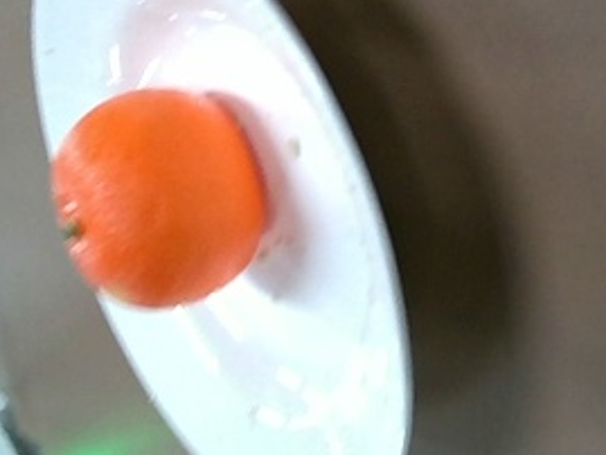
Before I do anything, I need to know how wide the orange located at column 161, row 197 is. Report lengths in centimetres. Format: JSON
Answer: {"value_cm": 6.1}
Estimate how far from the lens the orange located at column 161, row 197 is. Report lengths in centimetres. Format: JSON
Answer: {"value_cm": 25.6}
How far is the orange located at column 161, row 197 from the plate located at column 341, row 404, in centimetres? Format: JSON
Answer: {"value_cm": 8.2}
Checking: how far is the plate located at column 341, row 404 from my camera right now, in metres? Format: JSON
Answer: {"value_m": 0.262}
